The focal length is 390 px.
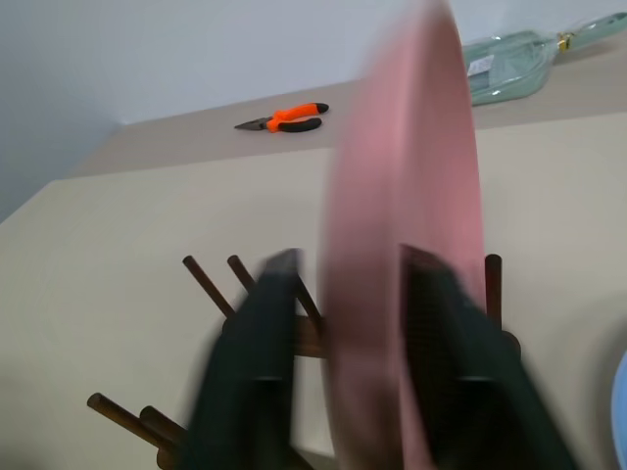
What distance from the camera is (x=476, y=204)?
0.682 feet

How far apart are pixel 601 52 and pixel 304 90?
1.407 feet

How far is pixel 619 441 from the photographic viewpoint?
18.4 centimetres

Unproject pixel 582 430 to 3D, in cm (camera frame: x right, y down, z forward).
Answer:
(14.9, 10.5, 20.5)

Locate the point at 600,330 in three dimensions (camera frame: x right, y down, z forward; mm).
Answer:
(186, 61, 241)

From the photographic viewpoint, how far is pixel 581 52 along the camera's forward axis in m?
0.48

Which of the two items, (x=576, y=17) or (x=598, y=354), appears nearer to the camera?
(x=598, y=354)

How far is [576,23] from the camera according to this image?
19.77 inches

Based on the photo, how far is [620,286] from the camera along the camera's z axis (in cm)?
25.6

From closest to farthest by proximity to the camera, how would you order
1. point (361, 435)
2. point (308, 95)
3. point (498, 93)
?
point (361, 435) → point (498, 93) → point (308, 95)

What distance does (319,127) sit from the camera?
1.890ft

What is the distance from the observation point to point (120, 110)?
840mm

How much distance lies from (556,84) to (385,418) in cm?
52.0

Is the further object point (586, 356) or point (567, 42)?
point (567, 42)

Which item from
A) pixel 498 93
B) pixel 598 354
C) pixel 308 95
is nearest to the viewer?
pixel 598 354

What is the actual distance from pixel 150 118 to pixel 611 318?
2.798 ft

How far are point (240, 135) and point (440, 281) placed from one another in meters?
0.61

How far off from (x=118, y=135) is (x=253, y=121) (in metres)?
0.38

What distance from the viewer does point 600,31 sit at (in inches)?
18.22

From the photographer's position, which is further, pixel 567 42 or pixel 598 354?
pixel 567 42

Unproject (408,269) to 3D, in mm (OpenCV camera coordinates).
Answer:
(21, 7, 79)

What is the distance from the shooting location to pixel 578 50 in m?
0.49
